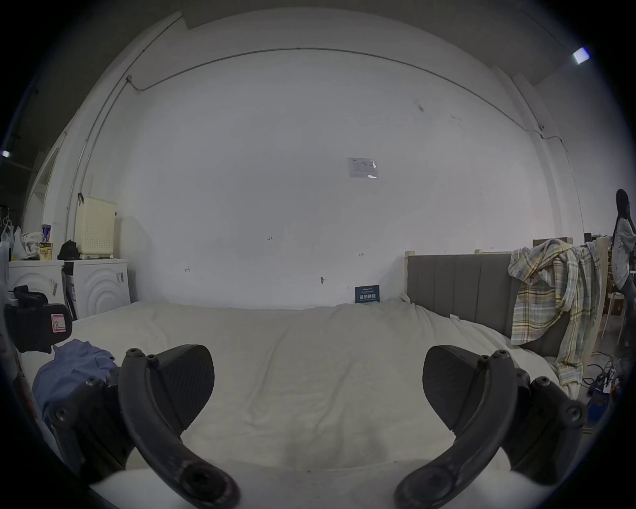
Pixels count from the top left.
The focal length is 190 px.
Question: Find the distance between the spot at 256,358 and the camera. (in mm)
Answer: 524

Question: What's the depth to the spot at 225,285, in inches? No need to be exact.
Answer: 46

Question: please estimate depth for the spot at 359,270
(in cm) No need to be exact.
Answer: 124

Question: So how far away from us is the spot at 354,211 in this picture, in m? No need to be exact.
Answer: 1.24

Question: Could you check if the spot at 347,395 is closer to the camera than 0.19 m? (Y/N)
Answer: N

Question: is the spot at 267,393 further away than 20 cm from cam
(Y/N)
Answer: Y

